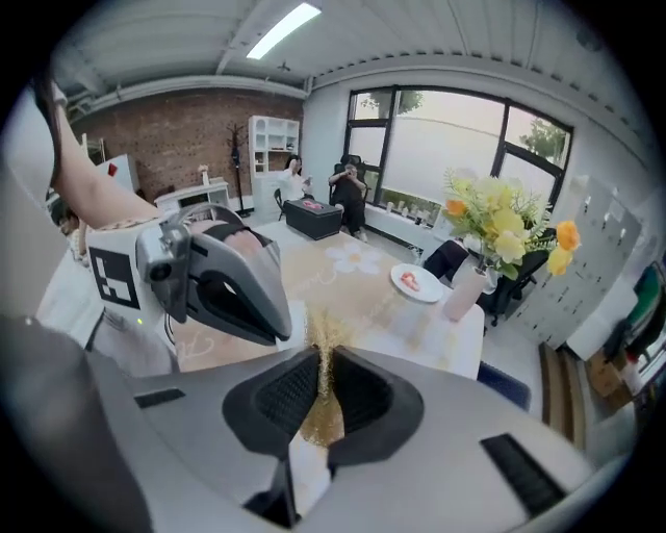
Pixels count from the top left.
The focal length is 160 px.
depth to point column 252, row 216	10 ft
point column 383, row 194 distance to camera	9 ft
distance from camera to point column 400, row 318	1 ft
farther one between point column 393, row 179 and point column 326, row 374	point column 393, row 179
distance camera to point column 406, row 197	8 ft
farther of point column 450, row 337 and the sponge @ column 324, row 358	point column 450, row 337
